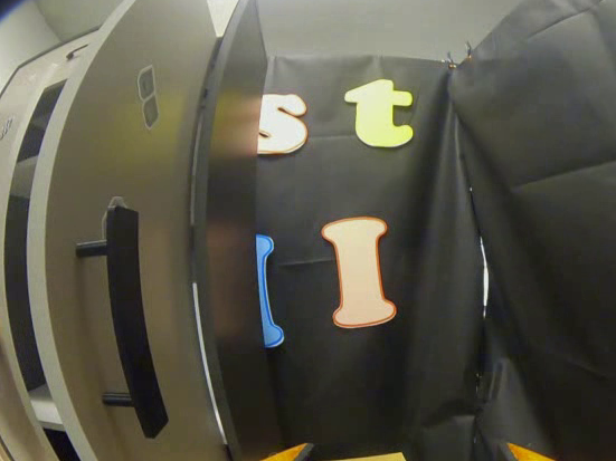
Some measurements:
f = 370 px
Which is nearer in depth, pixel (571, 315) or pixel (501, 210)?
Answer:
Pixel (571, 315).
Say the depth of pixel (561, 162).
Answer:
51.6 centimetres.
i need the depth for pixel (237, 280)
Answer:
53.8 centimetres.
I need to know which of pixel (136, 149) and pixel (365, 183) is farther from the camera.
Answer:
Pixel (365, 183).
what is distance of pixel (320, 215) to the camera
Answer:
99.4 centimetres.
